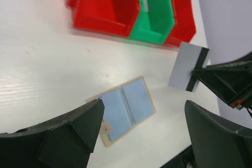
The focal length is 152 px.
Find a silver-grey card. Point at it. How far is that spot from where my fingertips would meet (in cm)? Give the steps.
Where the fingertips would meet: pixel (143, 102), depth ≈ 14.9 cm
Silver-grey card: pixel (188, 66), depth ≈ 26.4 cm
Forward = object depth − fingertip depth = 26.4 − 14.9 = 11.5 cm
Right of the fingertips ≈ 7.5 cm
Down from the fingertips ≈ -5.0 cm
Total distance = √(forward² + right² + down²) = √(11.5² + 7.5² + (-5.0)²) = 14.6 cm
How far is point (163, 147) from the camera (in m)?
0.410
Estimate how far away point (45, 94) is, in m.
0.239
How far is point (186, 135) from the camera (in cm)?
49.5
